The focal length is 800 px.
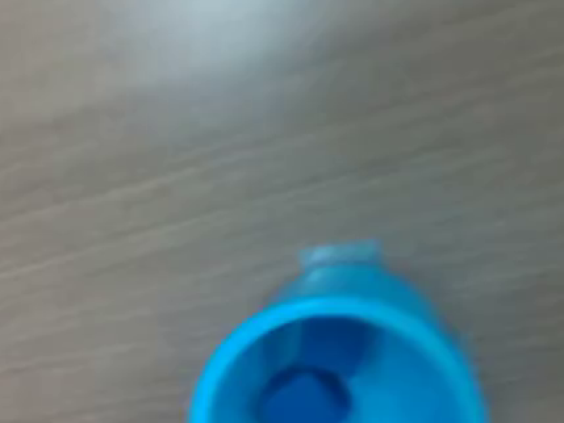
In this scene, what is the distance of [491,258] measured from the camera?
0.325 metres

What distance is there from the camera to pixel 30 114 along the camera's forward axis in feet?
1.113

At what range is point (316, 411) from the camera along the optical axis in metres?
0.315

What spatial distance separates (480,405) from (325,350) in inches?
3.34

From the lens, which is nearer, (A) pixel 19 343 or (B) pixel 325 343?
(B) pixel 325 343

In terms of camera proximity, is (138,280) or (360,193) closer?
(360,193)

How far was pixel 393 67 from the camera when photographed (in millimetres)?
314

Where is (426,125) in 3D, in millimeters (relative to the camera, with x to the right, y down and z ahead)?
(57, -34, 317)

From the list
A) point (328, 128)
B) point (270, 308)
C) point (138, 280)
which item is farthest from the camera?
point (138, 280)

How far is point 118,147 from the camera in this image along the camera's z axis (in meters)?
0.337

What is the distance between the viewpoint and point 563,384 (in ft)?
1.092

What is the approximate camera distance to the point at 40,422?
14.62 inches

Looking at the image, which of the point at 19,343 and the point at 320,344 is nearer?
the point at 320,344

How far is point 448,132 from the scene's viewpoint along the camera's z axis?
316mm

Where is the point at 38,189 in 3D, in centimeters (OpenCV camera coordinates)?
(-10.3, -0.9, 34.6)

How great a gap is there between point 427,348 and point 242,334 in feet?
0.199

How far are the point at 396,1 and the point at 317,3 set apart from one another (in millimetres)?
31

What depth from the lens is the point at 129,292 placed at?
351mm

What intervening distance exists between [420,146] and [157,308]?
13.3 cm

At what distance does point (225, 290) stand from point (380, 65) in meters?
0.115

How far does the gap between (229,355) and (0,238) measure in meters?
0.140

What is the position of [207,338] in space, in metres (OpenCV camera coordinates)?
(-0.032, 0.055, 0.351)

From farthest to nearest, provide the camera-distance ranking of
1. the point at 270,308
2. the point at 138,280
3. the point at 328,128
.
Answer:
the point at 138,280 > the point at 328,128 > the point at 270,308
